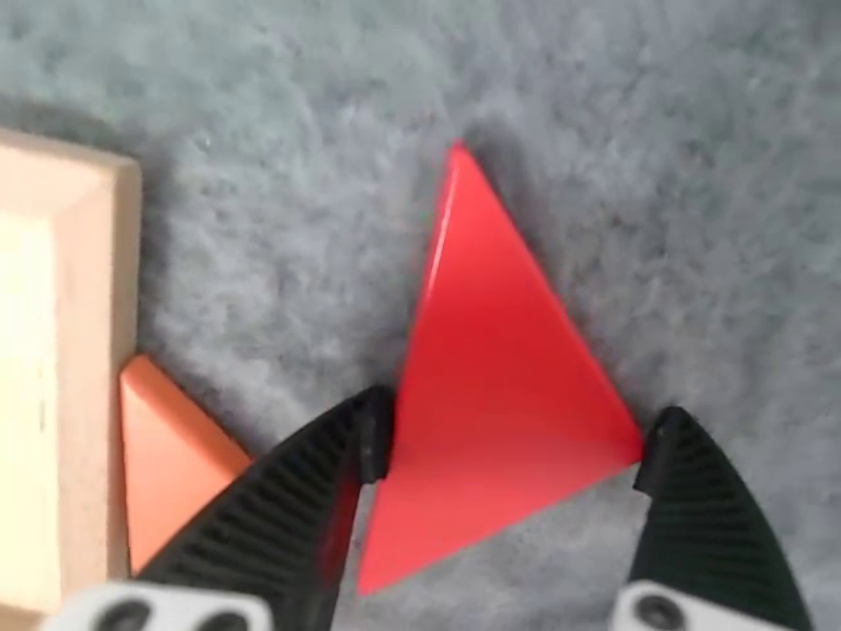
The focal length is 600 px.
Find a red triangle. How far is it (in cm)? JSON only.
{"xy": [513, 420], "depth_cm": 11.0}
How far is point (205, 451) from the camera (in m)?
0.114
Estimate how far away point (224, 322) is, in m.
0.113
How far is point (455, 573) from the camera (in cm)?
13.8
